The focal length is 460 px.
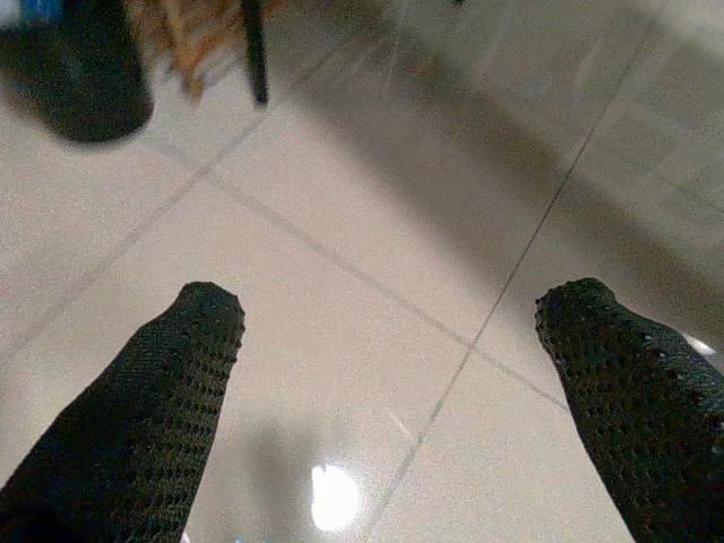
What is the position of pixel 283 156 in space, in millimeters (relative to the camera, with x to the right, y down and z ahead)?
(-140, -210, 850)

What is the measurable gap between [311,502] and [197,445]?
1.974 ft

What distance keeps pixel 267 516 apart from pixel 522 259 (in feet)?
1.848

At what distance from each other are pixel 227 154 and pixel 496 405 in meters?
0.625

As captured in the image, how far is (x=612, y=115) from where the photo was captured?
0.975 m

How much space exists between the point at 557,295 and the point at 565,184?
0.876m

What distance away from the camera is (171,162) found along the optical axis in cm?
82.4

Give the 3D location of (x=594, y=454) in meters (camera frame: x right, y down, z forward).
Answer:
(0.042, 0.033, 0.082)

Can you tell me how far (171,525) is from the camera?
6.8 cm

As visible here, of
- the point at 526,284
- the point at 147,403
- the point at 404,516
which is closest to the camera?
the point at 147,403

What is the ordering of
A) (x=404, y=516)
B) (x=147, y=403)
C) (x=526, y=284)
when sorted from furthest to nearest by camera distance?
1. (x=526, y=284)
2. (x=404, y=516)
3. (x=147, y=403)

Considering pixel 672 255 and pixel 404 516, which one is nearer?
pixel 404 516

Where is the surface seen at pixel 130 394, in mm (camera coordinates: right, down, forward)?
(-31, 17, 63)

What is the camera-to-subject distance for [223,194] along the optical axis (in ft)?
2.655

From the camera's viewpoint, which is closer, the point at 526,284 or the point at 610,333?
the point at 610,333

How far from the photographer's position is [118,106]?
0.805m

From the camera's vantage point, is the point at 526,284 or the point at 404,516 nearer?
the point at 404,516

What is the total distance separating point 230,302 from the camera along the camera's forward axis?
96mm

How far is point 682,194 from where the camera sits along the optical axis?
0.897 meters

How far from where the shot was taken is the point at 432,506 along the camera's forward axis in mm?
615

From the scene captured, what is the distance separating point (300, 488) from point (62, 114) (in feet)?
2.368

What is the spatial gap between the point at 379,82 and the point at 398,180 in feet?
0.816

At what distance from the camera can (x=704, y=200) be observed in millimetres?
896
